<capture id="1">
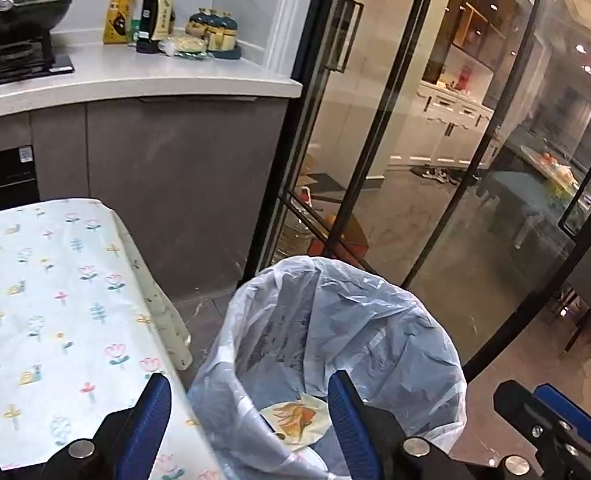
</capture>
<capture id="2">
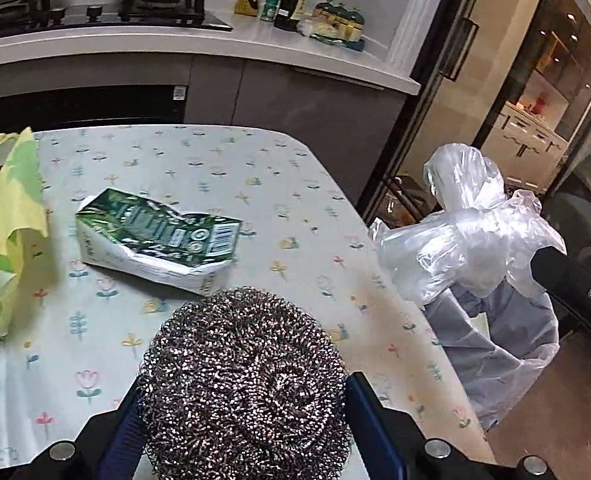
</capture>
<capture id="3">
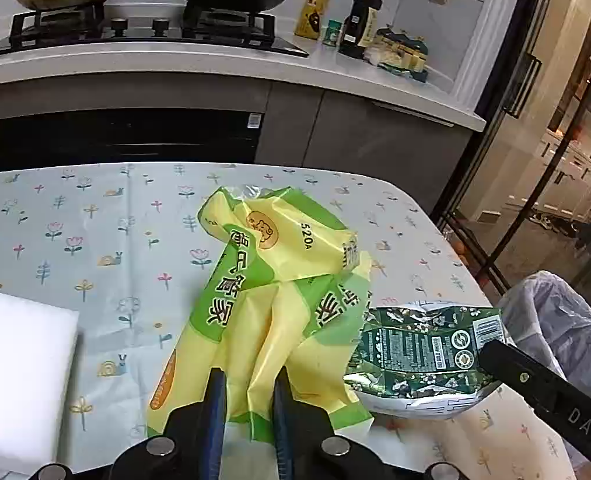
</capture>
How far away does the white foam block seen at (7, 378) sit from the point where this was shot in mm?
Approximately 123 millimetres.

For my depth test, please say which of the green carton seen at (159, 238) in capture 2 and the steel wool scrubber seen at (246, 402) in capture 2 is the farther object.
The green carton.

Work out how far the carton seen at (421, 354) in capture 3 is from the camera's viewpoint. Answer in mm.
Approximately 185 millimetres.

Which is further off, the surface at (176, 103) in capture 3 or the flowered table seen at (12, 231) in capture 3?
The surface at (176, 103) in capture 3.

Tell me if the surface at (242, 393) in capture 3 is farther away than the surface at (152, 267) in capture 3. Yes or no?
No.

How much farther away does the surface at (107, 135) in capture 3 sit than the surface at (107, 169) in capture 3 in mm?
Approximately 281 millimetres.

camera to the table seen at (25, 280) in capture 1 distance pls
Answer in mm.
Approximately 263 millimetres.

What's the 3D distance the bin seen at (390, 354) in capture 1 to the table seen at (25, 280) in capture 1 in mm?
Approximately 409 millimetres.

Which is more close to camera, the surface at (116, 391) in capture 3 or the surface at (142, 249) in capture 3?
The surface at (116, 391) in capture 3.

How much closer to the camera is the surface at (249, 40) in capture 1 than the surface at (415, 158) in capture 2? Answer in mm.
168 millimetres.

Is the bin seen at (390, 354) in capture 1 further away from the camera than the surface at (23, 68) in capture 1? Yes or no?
No.

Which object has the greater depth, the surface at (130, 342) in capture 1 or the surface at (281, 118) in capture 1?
The surface at (281, 118) in capture 1.

